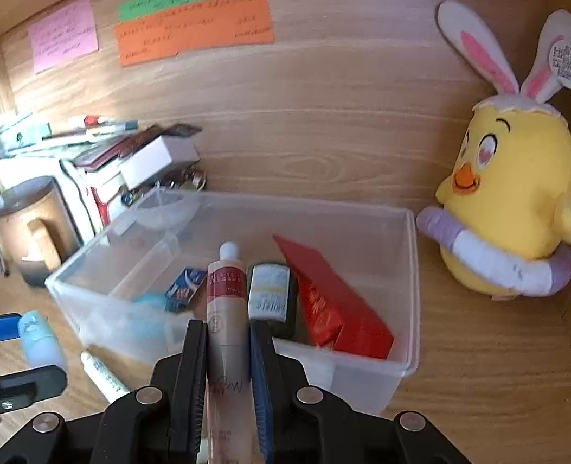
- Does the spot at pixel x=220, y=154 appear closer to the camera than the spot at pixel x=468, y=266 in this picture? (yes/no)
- no
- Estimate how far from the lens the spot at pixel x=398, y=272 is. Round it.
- It's 29 centimeters away.
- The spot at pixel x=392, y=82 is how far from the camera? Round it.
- I'd say 32 centimeters.
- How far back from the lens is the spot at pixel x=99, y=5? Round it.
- It's 32 centimeters away.
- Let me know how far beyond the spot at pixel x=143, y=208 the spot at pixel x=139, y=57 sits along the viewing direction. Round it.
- Around 5 centimeters deeper.
